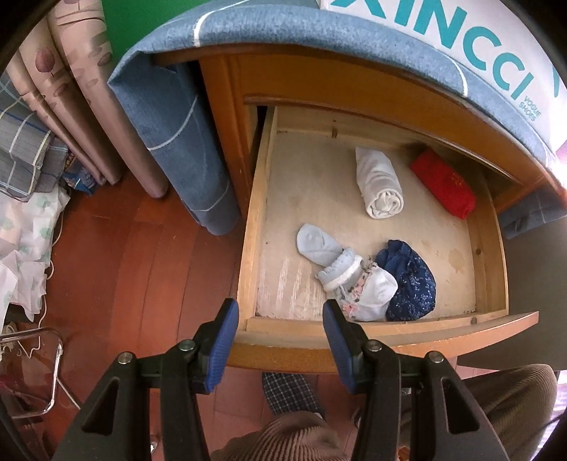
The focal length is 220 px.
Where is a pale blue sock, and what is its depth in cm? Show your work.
Location: (319, 245)
Edges: (307, 258), (326, 232)
Span in the image = √((326 - 307)² + (258 - 232)²) = 32 px
Real span ≈ 3.9 cm
Distance = focal length × real span / span in the image = 220 × 3.9 / 32 = 26.8 cm
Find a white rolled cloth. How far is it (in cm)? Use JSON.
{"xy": [379, 183], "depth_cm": 22.9}
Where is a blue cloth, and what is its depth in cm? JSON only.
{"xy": [170, 106], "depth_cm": 11.3}
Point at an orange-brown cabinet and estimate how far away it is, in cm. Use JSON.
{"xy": [227, 117], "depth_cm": 16.2}
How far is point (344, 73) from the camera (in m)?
0.114
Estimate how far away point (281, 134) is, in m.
0.299
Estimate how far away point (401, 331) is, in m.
0.163
